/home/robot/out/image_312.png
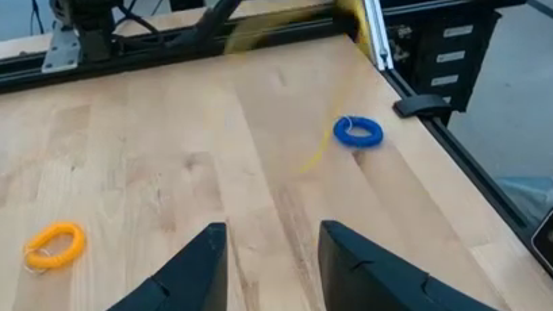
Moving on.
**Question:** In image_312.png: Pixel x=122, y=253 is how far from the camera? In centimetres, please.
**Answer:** 37.6 cm

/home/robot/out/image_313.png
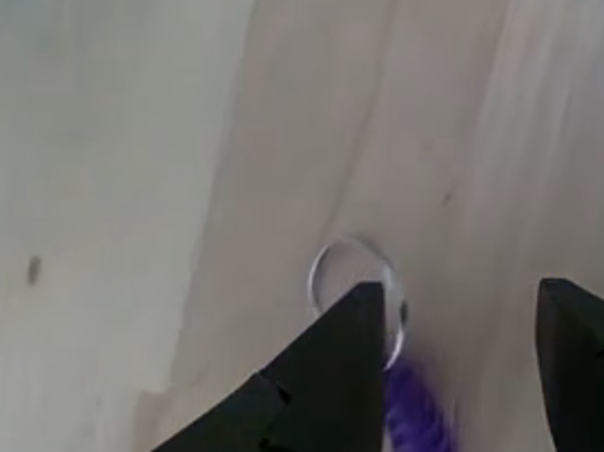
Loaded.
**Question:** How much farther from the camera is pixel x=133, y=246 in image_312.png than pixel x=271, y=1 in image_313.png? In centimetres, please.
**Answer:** 24.3 cm

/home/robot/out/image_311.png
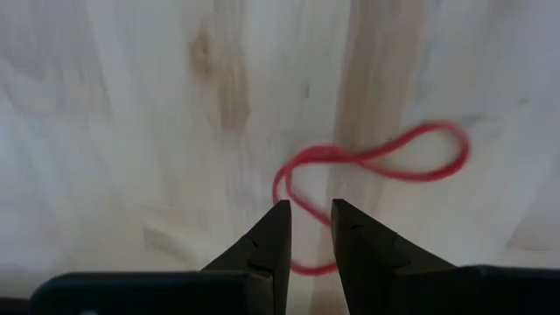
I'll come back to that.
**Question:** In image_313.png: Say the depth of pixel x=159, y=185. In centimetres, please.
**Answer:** 15.0 cm

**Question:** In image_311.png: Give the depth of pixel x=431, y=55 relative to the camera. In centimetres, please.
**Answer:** 10.8 cm

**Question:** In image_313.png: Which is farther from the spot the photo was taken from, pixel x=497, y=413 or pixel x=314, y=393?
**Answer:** pixel x=497, y=413

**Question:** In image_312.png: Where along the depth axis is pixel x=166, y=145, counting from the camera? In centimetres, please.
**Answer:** 48.7 cm

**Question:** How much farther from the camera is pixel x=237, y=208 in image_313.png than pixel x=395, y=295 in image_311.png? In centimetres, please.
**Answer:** 8.6 cm

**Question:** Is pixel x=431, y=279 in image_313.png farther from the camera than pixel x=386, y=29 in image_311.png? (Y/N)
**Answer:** Y

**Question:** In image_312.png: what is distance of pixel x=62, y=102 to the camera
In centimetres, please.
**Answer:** 55.9 cm

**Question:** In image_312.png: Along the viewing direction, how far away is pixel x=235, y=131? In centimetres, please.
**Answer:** 50.1 cm

